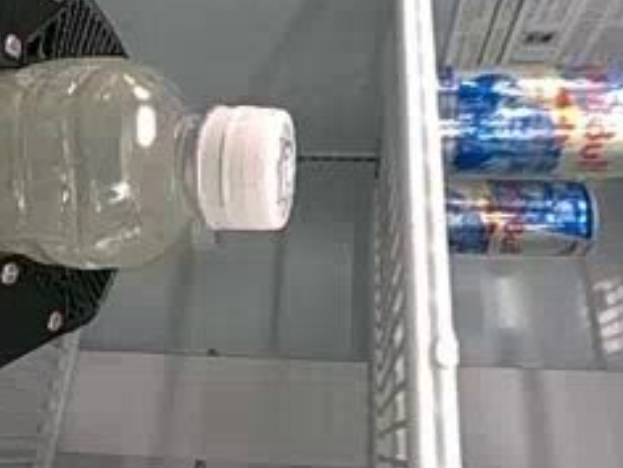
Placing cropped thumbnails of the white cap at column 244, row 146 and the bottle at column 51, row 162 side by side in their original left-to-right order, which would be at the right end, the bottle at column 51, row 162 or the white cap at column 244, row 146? the white cap
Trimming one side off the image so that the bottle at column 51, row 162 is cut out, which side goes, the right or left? left
